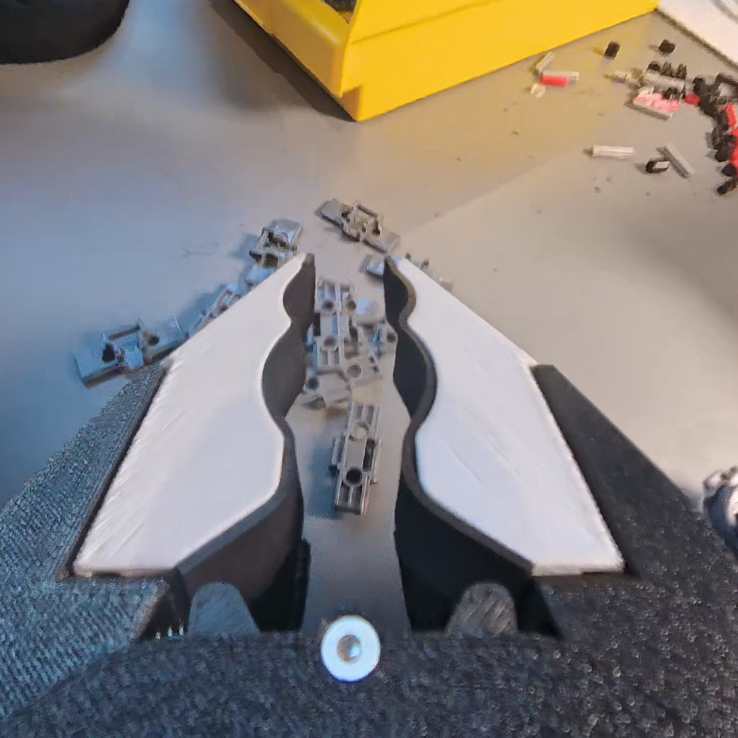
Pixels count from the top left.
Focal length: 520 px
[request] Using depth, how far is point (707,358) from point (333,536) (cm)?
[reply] 17.1 centimetres.
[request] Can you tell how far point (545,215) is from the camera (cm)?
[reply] 25.1 centimetres.
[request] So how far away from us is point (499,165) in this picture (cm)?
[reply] 26.3 centimetres.
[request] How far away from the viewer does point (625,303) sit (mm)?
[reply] 232 millimetres.
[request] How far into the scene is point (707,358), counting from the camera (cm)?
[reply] 22.3 centimetres.
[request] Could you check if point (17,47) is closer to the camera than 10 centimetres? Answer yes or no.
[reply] No.
